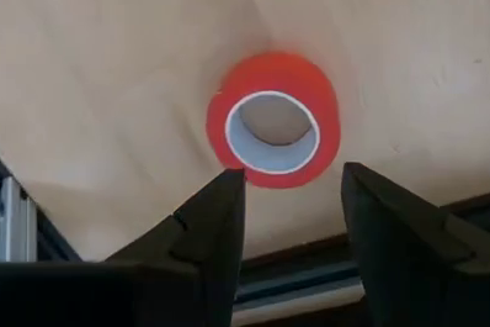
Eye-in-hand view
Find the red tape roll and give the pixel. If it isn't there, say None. (277, 121)
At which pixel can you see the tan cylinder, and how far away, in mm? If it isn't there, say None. None
